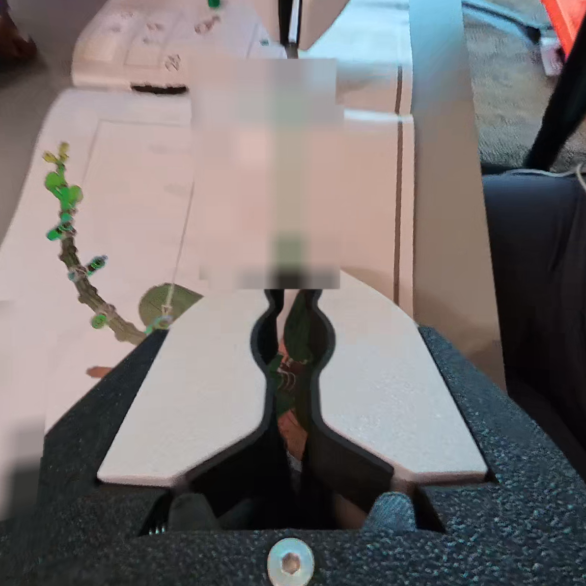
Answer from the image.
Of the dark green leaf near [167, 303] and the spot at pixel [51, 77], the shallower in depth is the dark green leaf near [167, 303].
